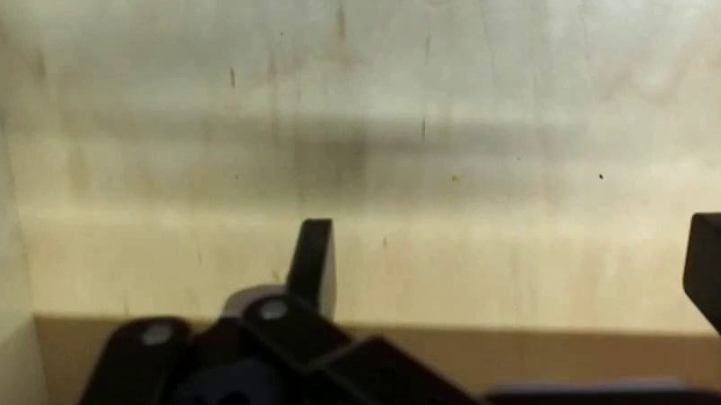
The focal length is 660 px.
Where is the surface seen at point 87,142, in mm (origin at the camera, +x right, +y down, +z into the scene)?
(-105, -24, 258)

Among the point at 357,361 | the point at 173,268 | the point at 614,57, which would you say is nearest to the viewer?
the point at 357,361

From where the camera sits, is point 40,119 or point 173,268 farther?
point 173,268

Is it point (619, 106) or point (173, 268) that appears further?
point (173, 268)

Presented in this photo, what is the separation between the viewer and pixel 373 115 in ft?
0.830

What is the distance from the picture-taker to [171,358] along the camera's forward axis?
0.338 ft

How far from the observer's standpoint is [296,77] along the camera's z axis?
9.72 inches

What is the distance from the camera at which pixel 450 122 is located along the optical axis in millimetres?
254

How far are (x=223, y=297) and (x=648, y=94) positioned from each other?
0.193 meters

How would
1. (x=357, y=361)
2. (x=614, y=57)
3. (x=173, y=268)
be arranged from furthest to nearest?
(x=173, y=268), (x=614, y=57), (x=357, y=361)

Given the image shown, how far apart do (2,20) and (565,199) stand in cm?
22.4

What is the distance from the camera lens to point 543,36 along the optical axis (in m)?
0.239

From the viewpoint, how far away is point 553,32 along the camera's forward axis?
23.8 centimetres

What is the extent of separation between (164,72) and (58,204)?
7.3 centimetres

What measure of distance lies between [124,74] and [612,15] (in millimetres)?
182

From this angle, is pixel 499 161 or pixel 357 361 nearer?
pixel 357 361

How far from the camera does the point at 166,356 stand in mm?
103

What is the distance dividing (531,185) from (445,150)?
0.128 feet

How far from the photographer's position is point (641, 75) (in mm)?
246

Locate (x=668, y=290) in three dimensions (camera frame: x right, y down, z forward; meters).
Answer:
(0.136, 0.039, 0.288)

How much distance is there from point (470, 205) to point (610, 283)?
75 millimetres

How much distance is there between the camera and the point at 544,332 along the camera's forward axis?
0.975 feet

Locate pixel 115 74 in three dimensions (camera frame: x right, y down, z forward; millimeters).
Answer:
(-91, -48, 246)
